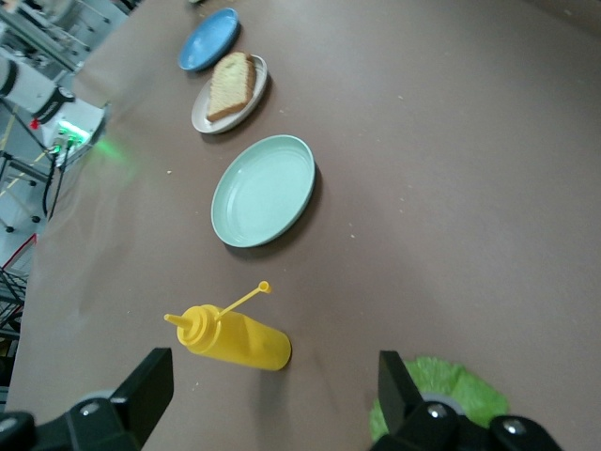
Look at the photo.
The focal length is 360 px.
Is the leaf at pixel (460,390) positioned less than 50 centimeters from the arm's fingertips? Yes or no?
Yes
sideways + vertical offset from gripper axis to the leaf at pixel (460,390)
Right by 15.4 centimeters, then down by 10.6 centimeters
